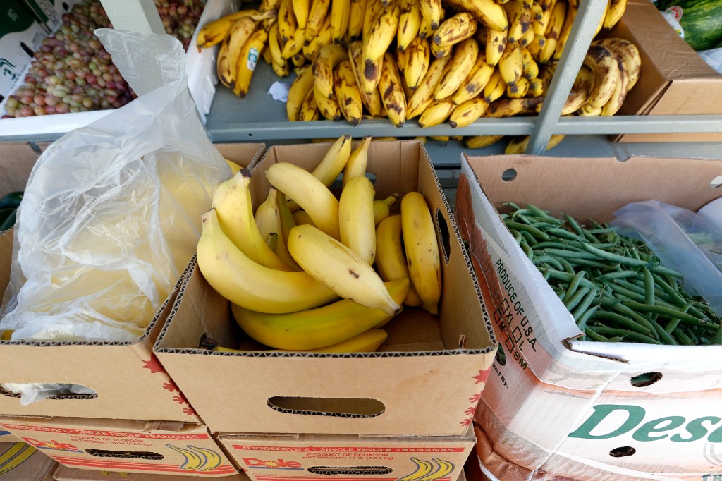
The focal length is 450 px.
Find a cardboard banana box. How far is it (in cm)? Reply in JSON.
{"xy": [344, 384], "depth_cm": 33.1}
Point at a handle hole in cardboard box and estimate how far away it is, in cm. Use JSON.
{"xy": [327, 406], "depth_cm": 40.8}
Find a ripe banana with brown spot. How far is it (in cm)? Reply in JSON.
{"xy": [421, 250], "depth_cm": 45.1}
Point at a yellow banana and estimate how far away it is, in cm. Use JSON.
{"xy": [316, 322], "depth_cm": 40.8}
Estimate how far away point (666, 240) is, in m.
0.525
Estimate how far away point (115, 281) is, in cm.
39.5
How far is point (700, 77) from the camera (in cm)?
60.6
